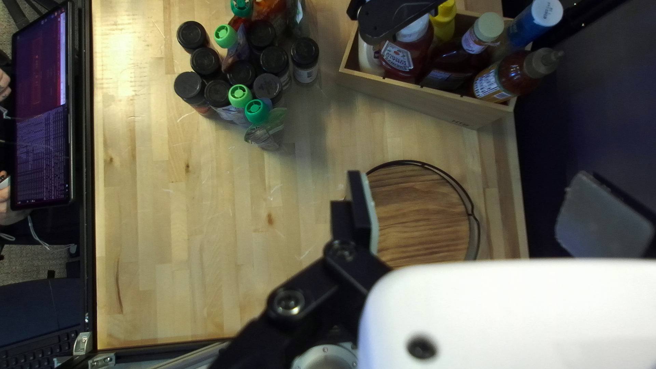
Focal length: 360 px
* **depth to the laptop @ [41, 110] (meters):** 0.663
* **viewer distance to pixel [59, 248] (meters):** 1.481
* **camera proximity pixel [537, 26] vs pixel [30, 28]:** pixel [537, 26]
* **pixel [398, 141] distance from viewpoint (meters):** 0.656
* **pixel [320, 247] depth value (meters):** 0.636
